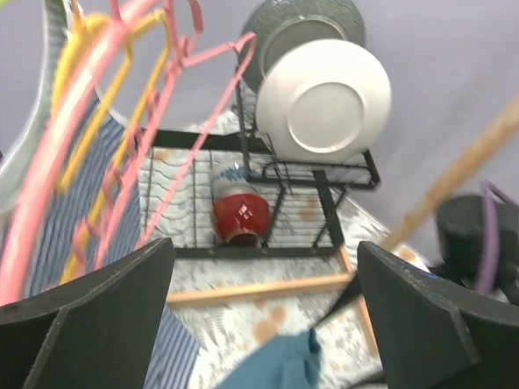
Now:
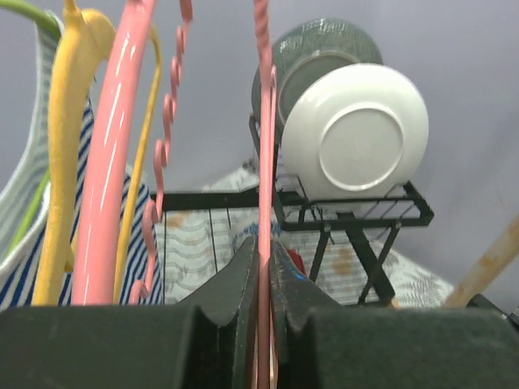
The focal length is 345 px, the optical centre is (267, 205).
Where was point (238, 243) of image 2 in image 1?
[215, 184]
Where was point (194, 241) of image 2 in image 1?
[177, 176]
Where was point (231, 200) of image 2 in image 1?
[215, 141]
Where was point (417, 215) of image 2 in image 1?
[367, 182]
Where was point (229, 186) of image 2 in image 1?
[215, 127]
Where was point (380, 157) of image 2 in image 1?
[342, 126]
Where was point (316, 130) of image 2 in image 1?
[287, 98]
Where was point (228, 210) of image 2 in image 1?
[210, 151]
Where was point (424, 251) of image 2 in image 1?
[384, 207]
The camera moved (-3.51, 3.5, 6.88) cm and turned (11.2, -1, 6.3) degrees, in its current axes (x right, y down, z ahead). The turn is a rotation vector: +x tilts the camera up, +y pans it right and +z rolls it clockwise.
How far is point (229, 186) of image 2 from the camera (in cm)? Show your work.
In image 1: (215, 127)
Lens distortion: small
With the camera's turn undone = (215, 127) rotated by (-11.2, 1, -6.3) degrees = (218, 201)
Shift in y = 201 − 186 = 15 px
Pixels from centre = 201 − 205 = -4 px
Depth = (focal length × move down − pixels from centre × move ahead) / shift = (345 × 3.5 − (-4) × 6.88) / 15 = (1207.5 − (-27.52)) / 15 = 1235.02 / 15 = 82.3 cm
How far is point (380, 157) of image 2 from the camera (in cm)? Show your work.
In image 1: (342, 126)
Lens distortion: small
With the camera's turn undone = (342, 126) rotated by (-11.2, 1, -6.3) degrees = (341, 187)
Shift in x = 341 − 380 = -39 px
Pixels from centre = 341 − 267 = 74 px
Depth = (focal length × move right − pixels from centre × move ahead) / shift = (345 × (-3.51) − 74 × 6.88) / (-39) = (-1210.95 − 509.12) / (-39) = -1720.07 / (-39) = 44.1 cm
